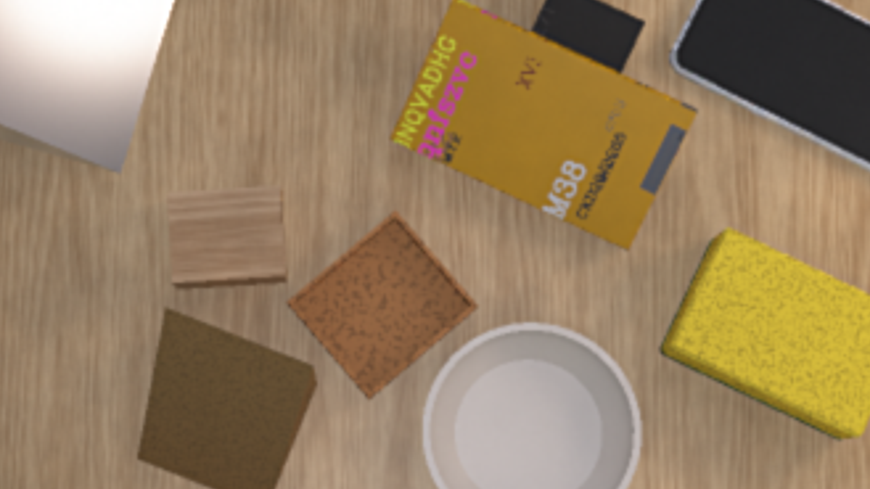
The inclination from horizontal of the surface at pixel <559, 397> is 0°.
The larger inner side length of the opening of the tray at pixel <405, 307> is 7.0 centimetres.
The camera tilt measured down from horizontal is 81°.
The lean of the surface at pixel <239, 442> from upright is 31°.
